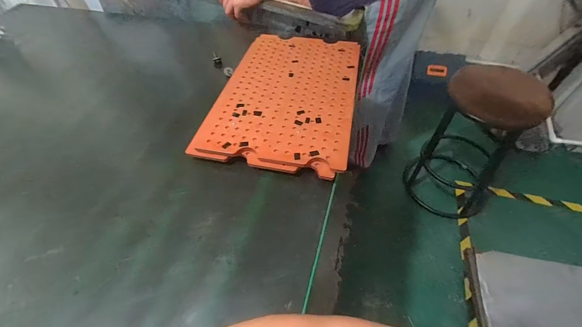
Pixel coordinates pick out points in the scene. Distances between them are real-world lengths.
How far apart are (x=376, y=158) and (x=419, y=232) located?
352 mm

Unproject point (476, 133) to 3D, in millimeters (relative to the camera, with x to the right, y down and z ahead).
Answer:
(730, -117, 1087)

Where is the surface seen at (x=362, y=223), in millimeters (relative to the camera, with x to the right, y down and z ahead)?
(307, 258, 1185)

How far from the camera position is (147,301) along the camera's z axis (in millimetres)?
338

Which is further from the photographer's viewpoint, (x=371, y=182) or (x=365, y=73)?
(x=371, y=182)

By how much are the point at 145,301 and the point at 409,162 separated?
43.84 inches

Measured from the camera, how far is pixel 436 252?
106.7cm

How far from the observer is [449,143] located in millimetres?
1258

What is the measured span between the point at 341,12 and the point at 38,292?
0.878 meters

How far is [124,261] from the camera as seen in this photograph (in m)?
0.369

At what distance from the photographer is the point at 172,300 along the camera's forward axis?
34.0 cm

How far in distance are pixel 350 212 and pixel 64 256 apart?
101.3cm

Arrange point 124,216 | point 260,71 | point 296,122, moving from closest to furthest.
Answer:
1. point 124,216
2. point 296,122
3. point 260,71

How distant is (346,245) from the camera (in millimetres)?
1122

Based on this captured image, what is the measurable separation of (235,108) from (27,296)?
0.388 meters

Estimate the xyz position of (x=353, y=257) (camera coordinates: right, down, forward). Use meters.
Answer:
(0.247, 0.371, 1.089)

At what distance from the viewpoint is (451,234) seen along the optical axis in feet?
3.522

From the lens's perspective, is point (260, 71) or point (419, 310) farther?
point (419, 310)

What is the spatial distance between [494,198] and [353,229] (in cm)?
64.3

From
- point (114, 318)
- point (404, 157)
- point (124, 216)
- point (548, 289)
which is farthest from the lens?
point (404, 157)

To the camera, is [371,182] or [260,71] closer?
[260,71]

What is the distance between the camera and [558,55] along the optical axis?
118.5 centimetres

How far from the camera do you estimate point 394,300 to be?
97.4 cm
